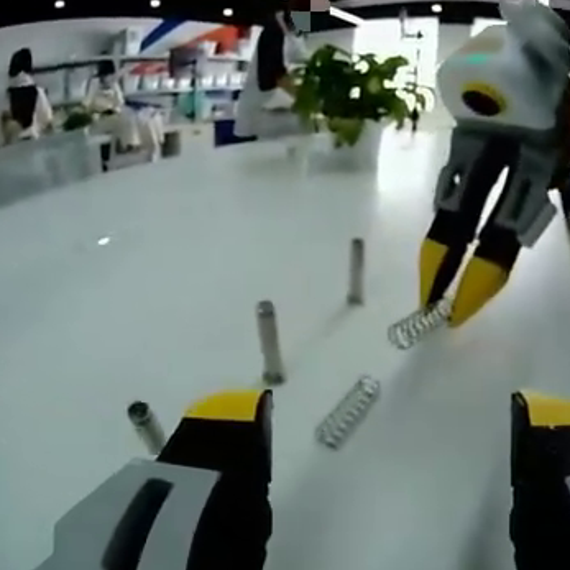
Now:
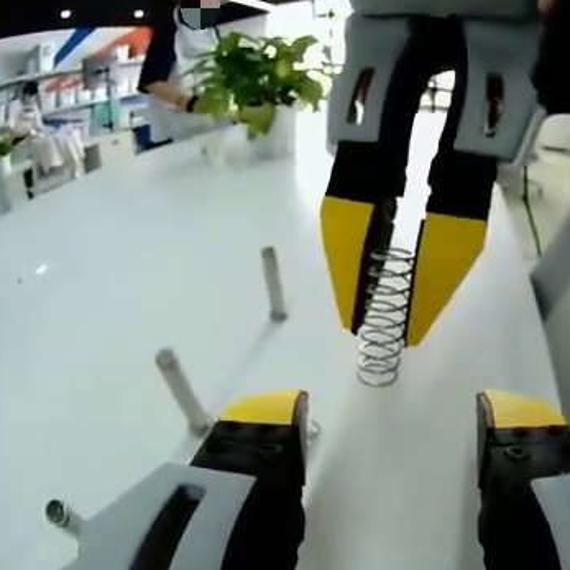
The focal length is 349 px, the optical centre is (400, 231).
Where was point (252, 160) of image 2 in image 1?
[336, 164]
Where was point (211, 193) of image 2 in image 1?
[295, 190]
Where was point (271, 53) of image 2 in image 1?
[364, 69]
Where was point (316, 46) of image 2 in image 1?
[406, 68]
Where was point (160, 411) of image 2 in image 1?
[234, 360]
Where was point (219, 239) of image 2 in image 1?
[303, 230]
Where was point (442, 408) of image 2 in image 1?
[486, 393]
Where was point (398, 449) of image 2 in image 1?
[443, 419]
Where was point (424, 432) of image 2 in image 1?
[467, 410]
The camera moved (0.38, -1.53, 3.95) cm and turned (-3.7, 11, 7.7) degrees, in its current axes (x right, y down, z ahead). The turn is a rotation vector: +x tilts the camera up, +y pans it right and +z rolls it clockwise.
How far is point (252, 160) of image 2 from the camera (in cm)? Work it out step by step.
Same point in image 1: (336, 164)
Lens distortion: too large to triangulate
Depth by eye ≈ 76.9 cm
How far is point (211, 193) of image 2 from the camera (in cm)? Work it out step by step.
Same point in image 1: (295, 190)
Lens distortion: too large to triangulate
Depth by eye ≈ 55.2 cm
